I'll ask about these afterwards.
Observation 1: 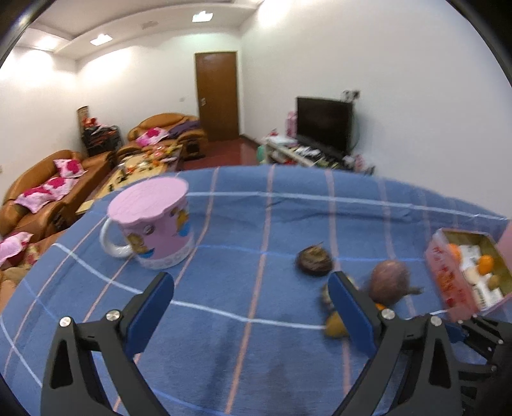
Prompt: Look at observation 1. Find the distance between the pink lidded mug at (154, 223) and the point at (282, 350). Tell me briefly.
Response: approx 16.9 cm

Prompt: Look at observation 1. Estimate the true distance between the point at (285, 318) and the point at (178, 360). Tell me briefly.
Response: Straight line: 10.4 cm.

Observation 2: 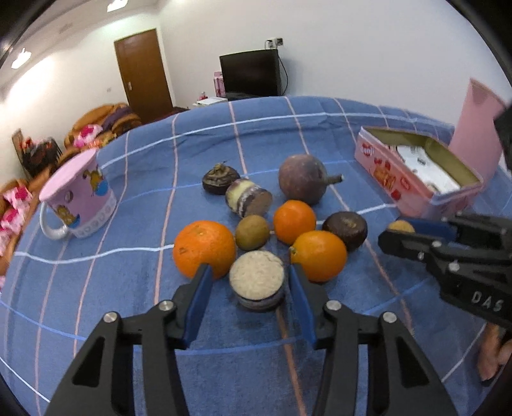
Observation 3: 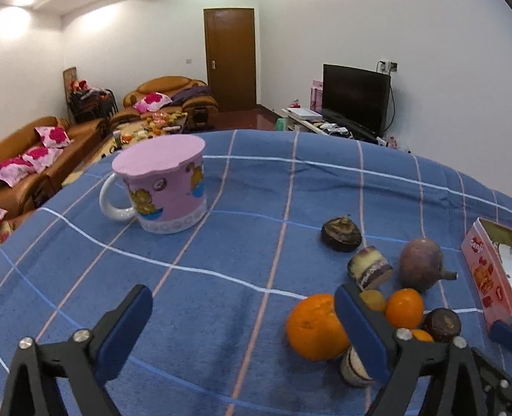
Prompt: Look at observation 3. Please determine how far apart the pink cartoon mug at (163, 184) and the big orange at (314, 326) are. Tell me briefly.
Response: Estimated: 17.1 cm.

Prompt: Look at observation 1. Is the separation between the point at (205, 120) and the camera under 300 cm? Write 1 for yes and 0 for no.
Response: 0

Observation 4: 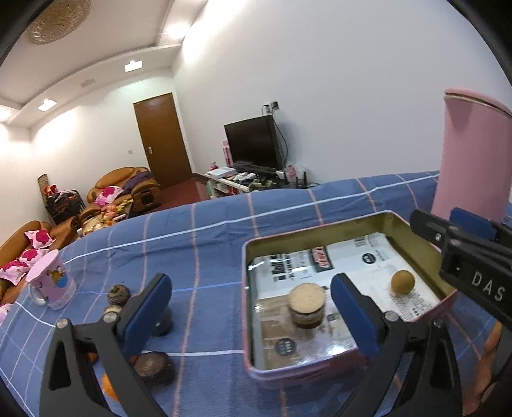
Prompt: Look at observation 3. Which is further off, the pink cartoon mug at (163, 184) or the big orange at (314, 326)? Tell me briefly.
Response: Looks like the pink cartoon mug.

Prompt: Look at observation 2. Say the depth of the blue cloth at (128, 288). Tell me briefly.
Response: Close to 13.7 cm.

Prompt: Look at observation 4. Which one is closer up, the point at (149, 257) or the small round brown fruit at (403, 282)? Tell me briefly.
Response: Pretty sure it's the small round brown fruit at (403, 282).

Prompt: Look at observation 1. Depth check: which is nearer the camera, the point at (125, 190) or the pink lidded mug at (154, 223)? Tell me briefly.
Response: Going with the pink lidded mug at (154, 223).

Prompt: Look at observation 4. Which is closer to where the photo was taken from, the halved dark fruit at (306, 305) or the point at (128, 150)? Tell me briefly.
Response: That's the halved dark fruit at (306, 305).

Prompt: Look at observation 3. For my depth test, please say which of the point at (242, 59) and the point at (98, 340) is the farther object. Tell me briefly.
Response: The point at (242, 59), I'd say.

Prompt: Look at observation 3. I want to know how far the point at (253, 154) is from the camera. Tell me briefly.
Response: Looks like 30.8 cm.

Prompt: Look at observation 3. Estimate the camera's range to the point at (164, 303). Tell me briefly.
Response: That's 16.0 cm.

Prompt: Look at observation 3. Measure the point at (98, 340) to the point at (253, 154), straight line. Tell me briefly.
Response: Approximately 28.4 cm.

